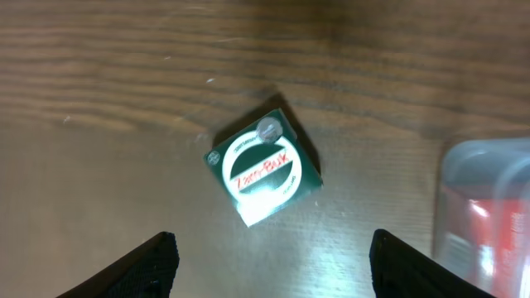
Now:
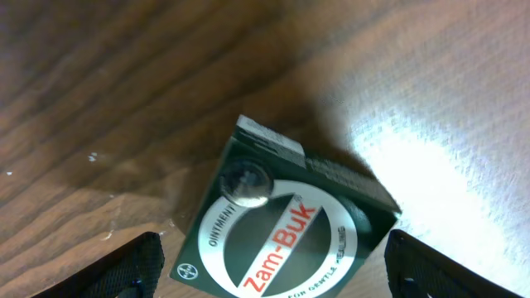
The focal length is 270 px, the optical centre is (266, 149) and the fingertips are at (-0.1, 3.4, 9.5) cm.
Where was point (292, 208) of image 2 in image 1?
[280, 153]
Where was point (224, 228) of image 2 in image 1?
[245, 146]
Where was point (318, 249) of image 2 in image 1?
[278, 180]
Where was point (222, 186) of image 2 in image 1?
[258, 125]
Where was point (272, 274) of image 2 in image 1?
[250, 182]
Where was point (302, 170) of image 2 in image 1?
[293, 141]
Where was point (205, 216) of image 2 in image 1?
[241, 135]
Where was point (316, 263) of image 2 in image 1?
[273, 188]
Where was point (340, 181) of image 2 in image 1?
[305, 156]
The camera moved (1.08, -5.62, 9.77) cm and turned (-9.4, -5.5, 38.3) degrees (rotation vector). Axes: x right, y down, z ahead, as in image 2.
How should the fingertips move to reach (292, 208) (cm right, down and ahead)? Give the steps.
In image 1: (280, 153)
Lens distortion: small
Corrected for the turn = (280, 153) rotated by (9.4, 5.5, -38.3) degrees = (290, 93)
Parallax in y = 93 - 208 = -115 px
Pixels from centre = 93 - 149 = -56 px
Depth = (focal length × move down - pixels from centre × move ahead) / parallax = (270 × (-5.62) - (-56) × 9.77) / (-115) = (-1517.4 - (-547.12)) / (-115) = -970.28 / (-115) = 8.4 cm
Right of the camera = (x - centre x) × depth / focal length = (292 - 266) × 8.4 / 270 = 0.8 cm
Down from the camera = (y - centre y) × depth / focal length = (208 - 149) × 8.4 / 270 = 1.8 cm
Offset = (right, down, depth) - fingertips = (0.8, 1.8, 8.4) - (-0.1, 3.4, 9.5) = (0.9, -1.6, -1.1) cm
Between the fingers? no
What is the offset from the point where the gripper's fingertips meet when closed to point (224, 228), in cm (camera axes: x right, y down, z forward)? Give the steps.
In image 1: (245, 146)
Lens distortion: small
Corrected for the turn = (245, 146) rotated by (9.4, 5.5, -38.3) degrees = (257, 110)
Parallax in y = 110 - 228 = -118 px
Pixels from centre = 110 - 149 = -39 px
Depth = (focal length × move down - pixels from centre × move ahead) / parallax = (270 × (-5.62) - (-39) × 9.77) / (-118) = (-1517.4 - (-381.03)) / (-118) = -1136.37 / (-118) = 9.6 cm
Right of the camera = (x - centre x) × depth / focal length = (224 - 266) × 9.6 / 270 = -1.5 cm
Down from the camera = (y - centre y) × depth / focal length = (228 - 149) × 9.6 / 270 = 2.8 cm
Offset = (right, down, depth) - fingertips = (-1.5, 2.8, 9.6) - (-0.1, 3.4, 9.5) = (-1.4, -0.6, 0.1) cm
Between the fingers? yes
